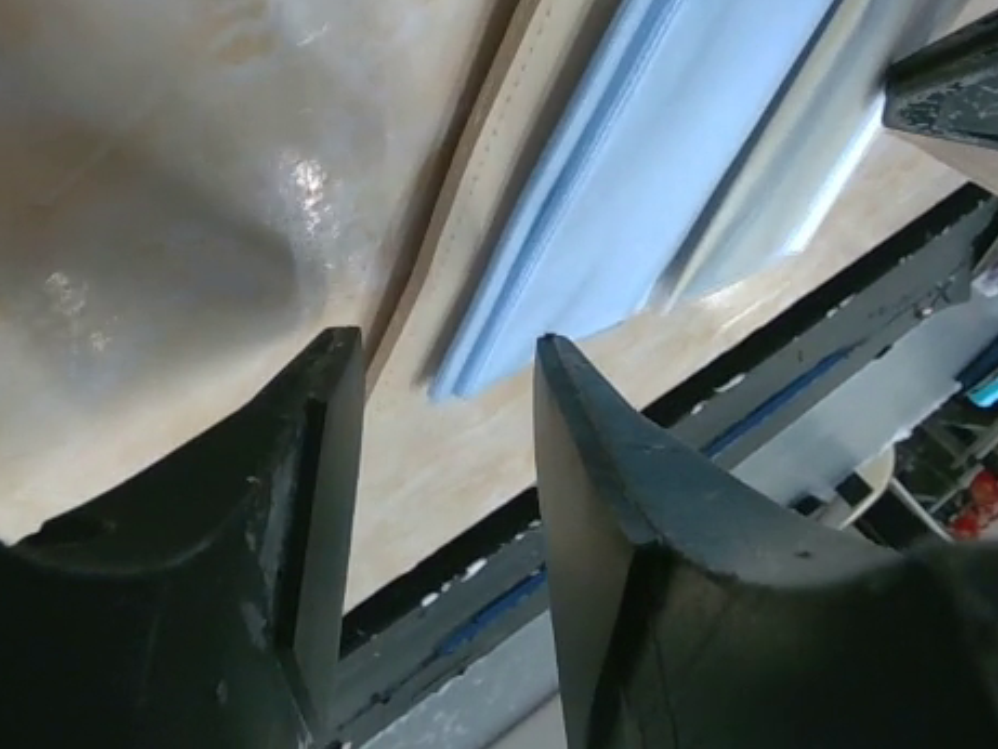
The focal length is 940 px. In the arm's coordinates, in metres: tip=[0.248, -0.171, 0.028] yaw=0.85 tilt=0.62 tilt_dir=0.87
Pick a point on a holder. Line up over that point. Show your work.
Holder: pixel (514, 130)
Spot straight below the gripper: (377, 283)
Error right in the image ~ 0.024 m
Error up in the image ~ 0.025 m
Image right, in the arm's axes = (cos(yaw), sin(yaw)) = (cos(0.85), sin(0.85)) = (0.660, 0.751)
Image up, in the arm's axes = (-sin(yaw), cos(yaw)) = (-0.751, 0.660)
Move = error right * image right + error up * image up = 0.024 * (0.660, 0.751) + 0.025 * (-0.751, 0.660) = (-0.003, 0.035) m
Target = tip + move = (0.248, -0.171) + (-0.003, 0.035) = (0.245, -0.136) m
Distance to move = sqrt((-0.003)**2 + 0.035**2) = 0.035 m
Lined up already (within 0.02 m)? 0.035 >= 0.02, so no
